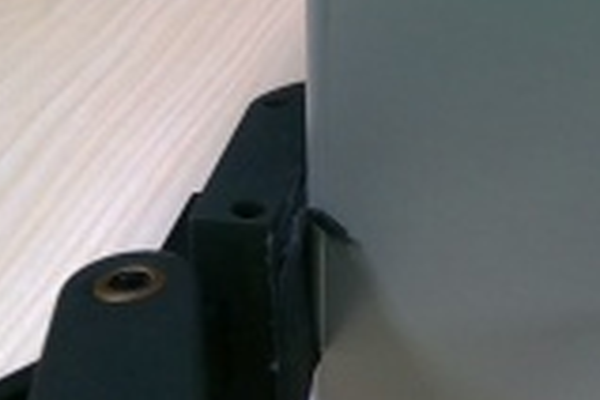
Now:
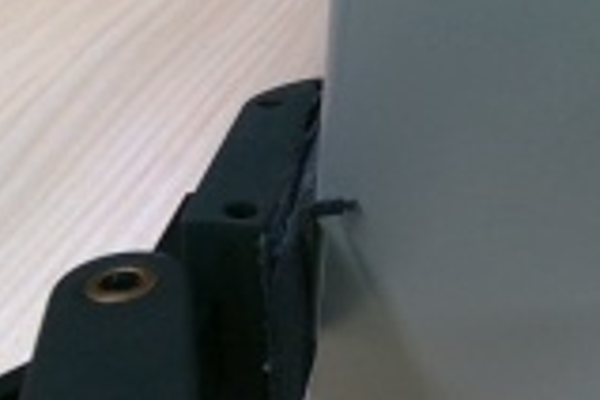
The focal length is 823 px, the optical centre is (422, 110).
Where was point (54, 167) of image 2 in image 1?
[4, 249]
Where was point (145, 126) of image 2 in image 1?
[98, 196]
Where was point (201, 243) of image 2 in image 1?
on the gripper
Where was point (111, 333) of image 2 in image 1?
on the gripper
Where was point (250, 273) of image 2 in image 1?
on the gripper
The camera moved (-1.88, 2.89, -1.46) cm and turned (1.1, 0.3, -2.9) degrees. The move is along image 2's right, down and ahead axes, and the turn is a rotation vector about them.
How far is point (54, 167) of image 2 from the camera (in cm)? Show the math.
Same point in image 1: (4, 249)
Lens distortion: small
Without the rotation = (4, 249) rotated by (-1.1, -0.3, 2.9) degrees = (-10, 244)
Disparity in y = 244 - 167 = 77 px
Pixels from centre = 244 - 110 = 134 px
Depth = (focal length × move down - pixels from centre × move ahead) / disparity = (823 × 2.89 - 134 × (-1.46)) / 77 = (2378.47 - (-195.64)) / 77 = 2574.11 / 77 = 33.4 cm
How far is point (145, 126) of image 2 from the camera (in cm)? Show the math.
Same point in image 1: (98, 196)
Lens distortion: small
Without the rotation = (98, 196) rotated by (-1.1, -0.3, 2.9) degrees = (88, 195)
Disparity in y = 195 - 126 = 69 px
Pixels from centre = 195 - 110 = 85 px
Depth = (focal length × move down - pixels from centre × move ahead) / disparity = (823 × 2.89 - 85 × (-1.46)) / 69 = (2378.47 - (-124.1)) / 69 = 2502.57 / 69 = 36.3 cm
